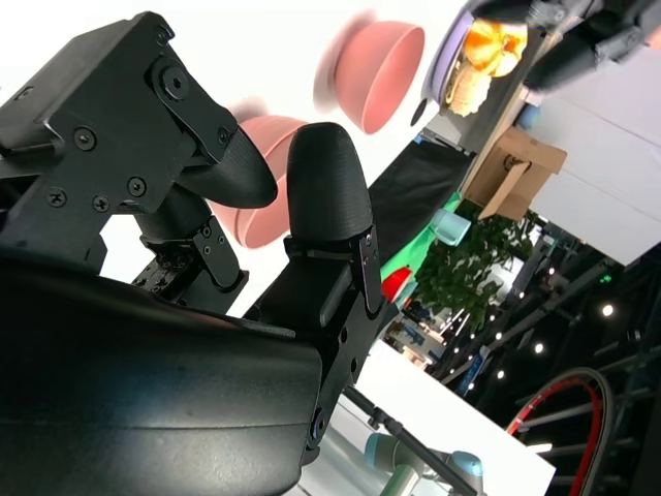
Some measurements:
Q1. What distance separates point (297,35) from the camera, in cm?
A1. roughly 32.9 cm

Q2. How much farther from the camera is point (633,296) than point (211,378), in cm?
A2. roughly 384.0 cm

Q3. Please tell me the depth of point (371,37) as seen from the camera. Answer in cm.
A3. roughly 37.6 cm

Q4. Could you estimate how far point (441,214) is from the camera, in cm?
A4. roughly 107.1 cm

